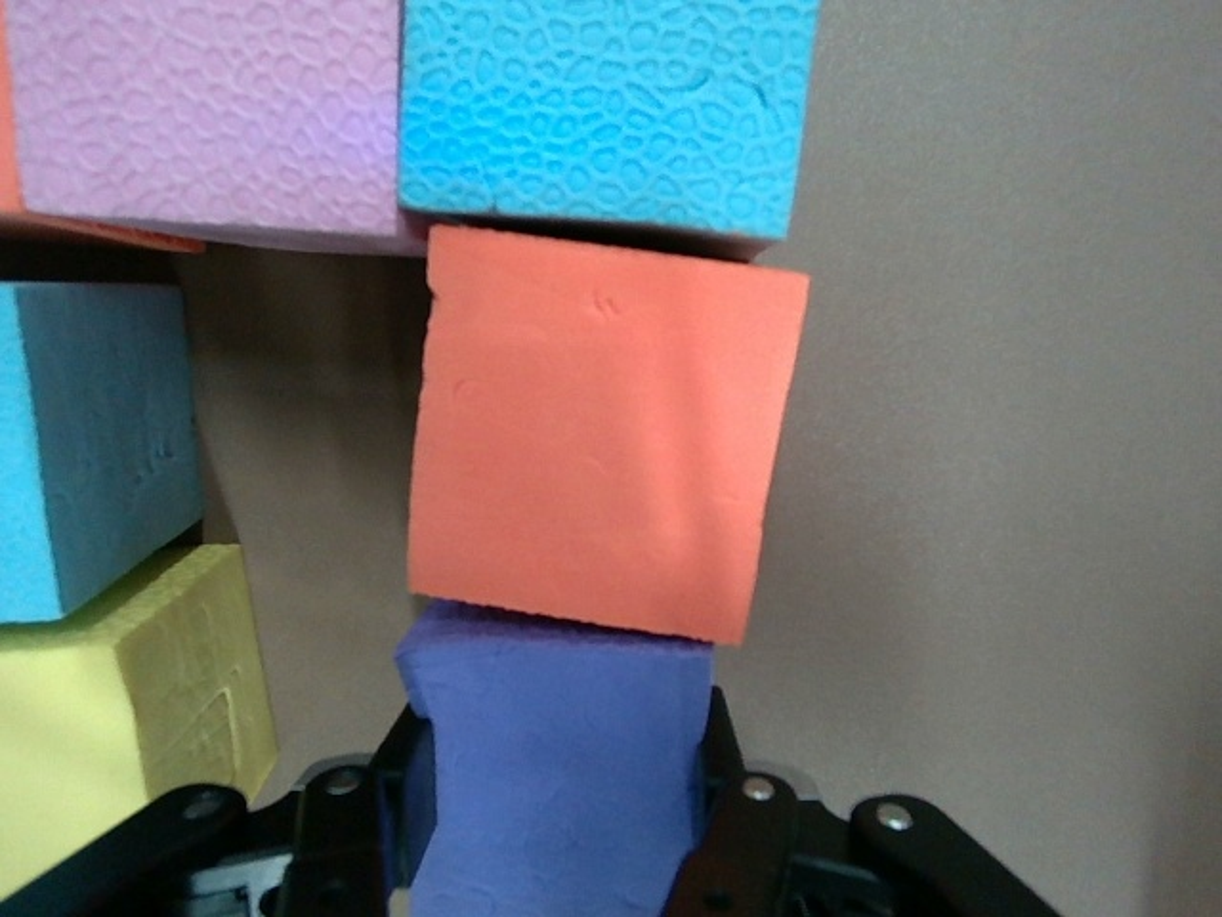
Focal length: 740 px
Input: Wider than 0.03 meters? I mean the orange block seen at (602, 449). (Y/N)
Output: Y
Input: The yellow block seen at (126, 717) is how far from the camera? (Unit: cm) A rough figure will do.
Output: 14 centimeters
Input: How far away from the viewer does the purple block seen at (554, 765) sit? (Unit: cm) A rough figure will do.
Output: 14 centimeters
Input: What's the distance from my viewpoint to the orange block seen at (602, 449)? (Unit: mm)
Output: 117 millimeters
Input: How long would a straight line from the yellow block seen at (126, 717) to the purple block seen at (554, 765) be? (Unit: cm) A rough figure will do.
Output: 8 centimeters
